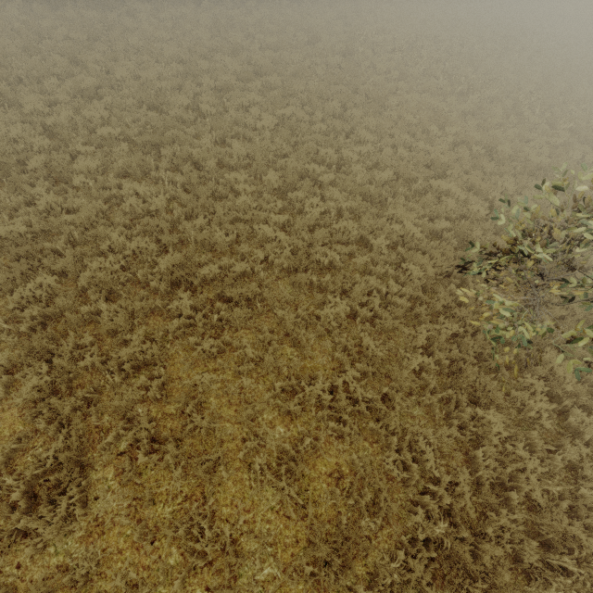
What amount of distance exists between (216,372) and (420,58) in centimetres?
2076

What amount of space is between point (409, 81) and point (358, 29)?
6.77 m

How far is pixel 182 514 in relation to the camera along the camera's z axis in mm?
4430

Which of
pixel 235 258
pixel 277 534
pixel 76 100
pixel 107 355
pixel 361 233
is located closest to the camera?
pixel 277 534

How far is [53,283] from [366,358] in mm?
6538

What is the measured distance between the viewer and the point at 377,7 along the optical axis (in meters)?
24.4

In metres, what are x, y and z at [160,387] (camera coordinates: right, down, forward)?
(-2.45, 1.65, 5.36)

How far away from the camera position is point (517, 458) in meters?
5.09

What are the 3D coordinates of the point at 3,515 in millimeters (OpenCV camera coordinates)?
(-4076, 3046, 4121)

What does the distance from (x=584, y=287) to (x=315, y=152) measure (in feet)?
28.0

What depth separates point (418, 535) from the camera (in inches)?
181

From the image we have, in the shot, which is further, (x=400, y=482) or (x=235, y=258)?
(x=235, y=258)

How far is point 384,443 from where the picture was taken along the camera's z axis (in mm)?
5367

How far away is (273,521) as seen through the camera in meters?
4.52

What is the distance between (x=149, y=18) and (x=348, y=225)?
1796cm

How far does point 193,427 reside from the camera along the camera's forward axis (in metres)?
5.13

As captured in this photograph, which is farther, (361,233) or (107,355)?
(361,233)

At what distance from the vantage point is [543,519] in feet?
15.8

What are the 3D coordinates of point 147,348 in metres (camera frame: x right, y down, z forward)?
(-2.84, 1.00, 5.66)

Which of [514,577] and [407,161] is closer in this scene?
[514,577]

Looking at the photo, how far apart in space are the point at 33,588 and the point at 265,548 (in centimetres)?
277

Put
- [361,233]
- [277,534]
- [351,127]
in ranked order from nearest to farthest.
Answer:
[277,534] → [361,233] → [351,127]

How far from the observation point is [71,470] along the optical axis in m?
4.35
